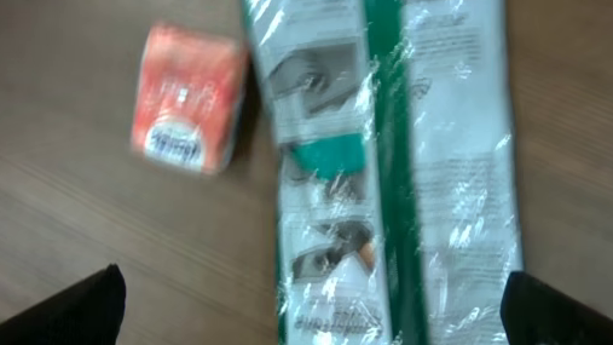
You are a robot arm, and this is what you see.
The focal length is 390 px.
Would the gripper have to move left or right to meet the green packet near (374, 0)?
Right.
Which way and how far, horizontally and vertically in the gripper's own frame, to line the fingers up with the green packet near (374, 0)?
Right by 1.2 inches, then up by 2.2 inches.
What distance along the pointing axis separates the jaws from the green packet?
5.6 inches.
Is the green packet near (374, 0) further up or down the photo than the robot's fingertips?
Up.
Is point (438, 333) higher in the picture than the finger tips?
No.
